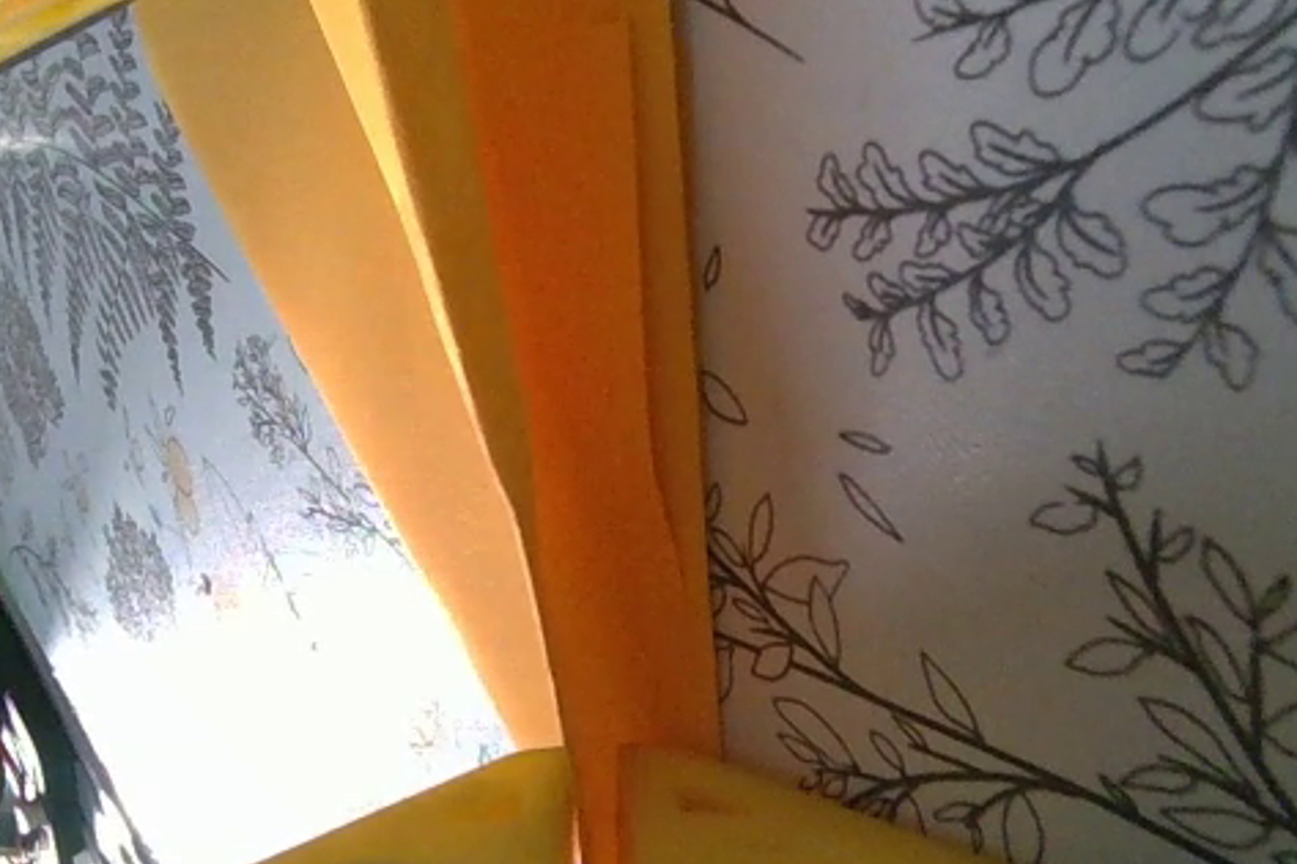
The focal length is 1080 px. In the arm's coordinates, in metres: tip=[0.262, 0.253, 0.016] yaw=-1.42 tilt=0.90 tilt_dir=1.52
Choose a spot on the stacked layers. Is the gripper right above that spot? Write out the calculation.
Stacked layers: at (536, 338)
Going straight down, the gripper lands at: (653, 766)
Gap right in the picture ≈ 0.001 m
Gap up in the picture ≈ 0.042 m
Picture right, in the arm's axes = (cos(yaw), sin(yaw)) = (cos(-1.42), sin(-1.42)) = (0.150, -0.989)
Picture up, in the arm's axes = (-sin(yaw), cos(yaw)) = (0.989, 0.150)
Move = gap right · picture right + gap up · picture up = 0.001 · (0.150, -0.989) + 0.042 · (0.989, 0.150) = (0.042, 0.005) m
New position = tip + move = (0.262, 0.253) + (0.042, 0.005) = (0.304, 0.258) m
Length of the move = √(0.042² + 0.005²) = 0.042 m
Lined up (within 0.02 m)? 0.042 ≥ 0.02, so no
